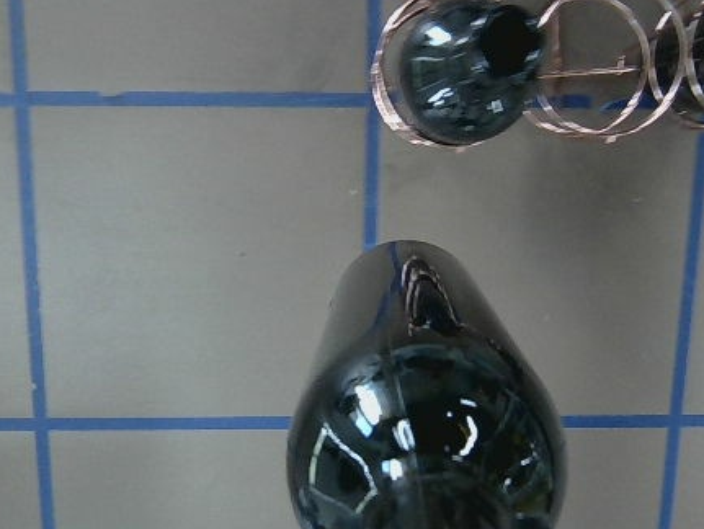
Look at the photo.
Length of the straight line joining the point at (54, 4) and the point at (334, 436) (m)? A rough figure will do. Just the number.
0.45
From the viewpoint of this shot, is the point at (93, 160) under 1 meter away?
yes
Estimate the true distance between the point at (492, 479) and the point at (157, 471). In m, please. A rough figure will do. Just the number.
0.46
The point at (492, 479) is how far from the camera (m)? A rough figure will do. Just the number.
0.18
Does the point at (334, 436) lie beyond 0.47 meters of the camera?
no
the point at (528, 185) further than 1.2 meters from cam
no
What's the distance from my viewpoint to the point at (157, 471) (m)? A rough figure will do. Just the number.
0.58
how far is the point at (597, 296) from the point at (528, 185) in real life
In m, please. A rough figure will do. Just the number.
0.10
